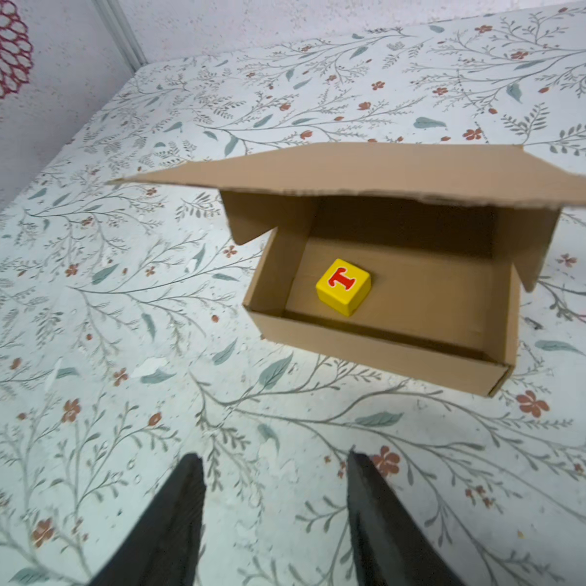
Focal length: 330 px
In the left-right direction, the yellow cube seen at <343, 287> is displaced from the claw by 1.9 in to the right.
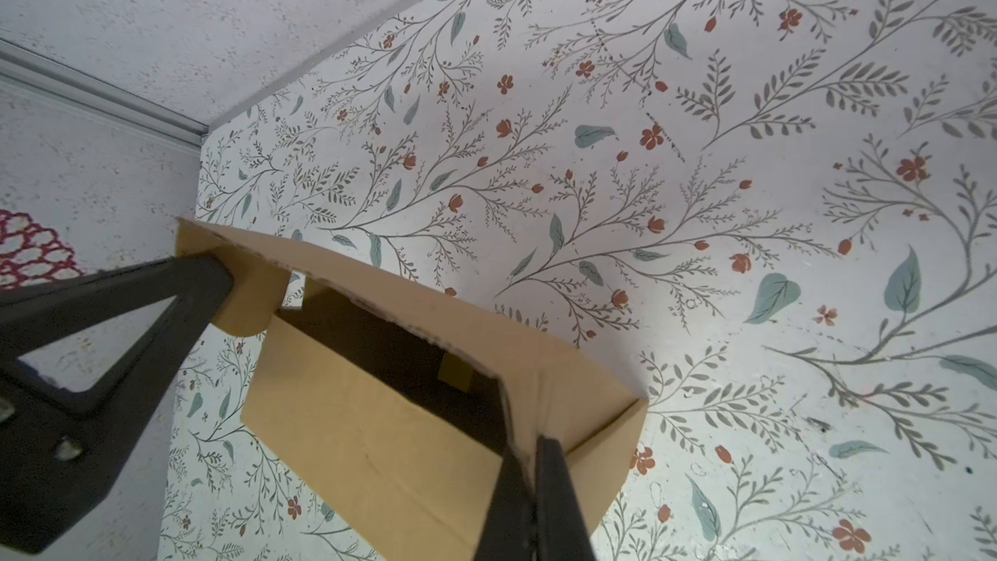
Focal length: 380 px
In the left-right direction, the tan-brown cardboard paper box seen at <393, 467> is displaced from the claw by 2.1 in to the left.
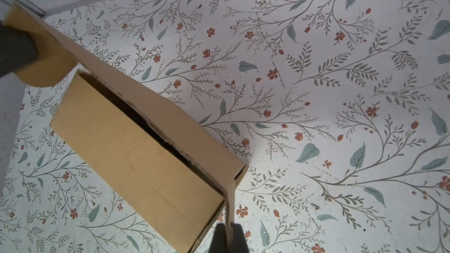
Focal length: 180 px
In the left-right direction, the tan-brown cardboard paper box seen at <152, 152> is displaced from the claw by 2.2 in to the left.
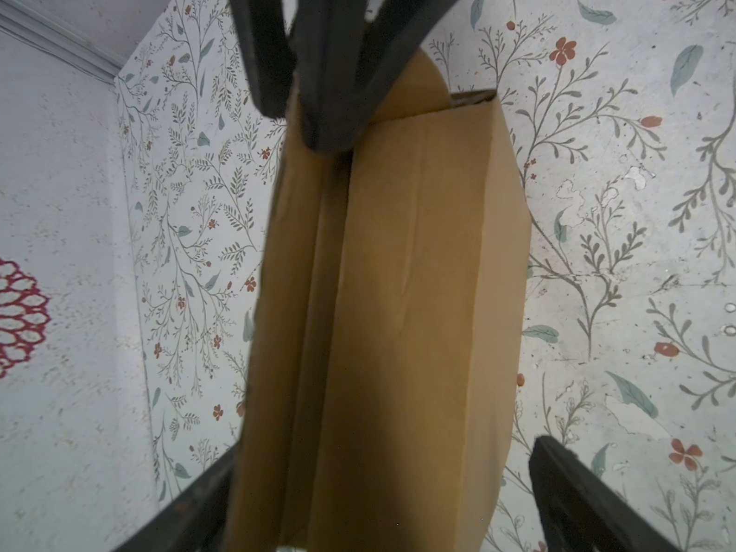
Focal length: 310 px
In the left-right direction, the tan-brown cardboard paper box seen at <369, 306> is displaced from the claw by 0.4 in to the left.
